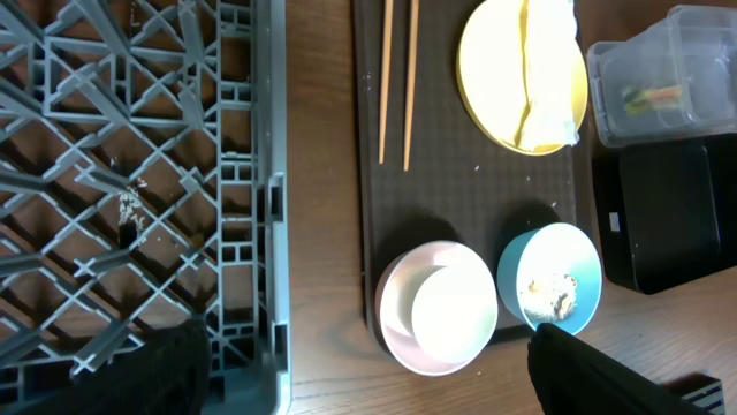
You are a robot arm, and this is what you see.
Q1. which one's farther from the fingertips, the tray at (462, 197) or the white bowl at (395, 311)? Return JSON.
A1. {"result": "tray"}

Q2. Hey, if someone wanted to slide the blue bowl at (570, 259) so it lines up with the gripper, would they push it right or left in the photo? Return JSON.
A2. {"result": "left"}

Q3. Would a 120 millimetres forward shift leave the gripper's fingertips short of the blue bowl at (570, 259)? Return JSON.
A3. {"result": true}

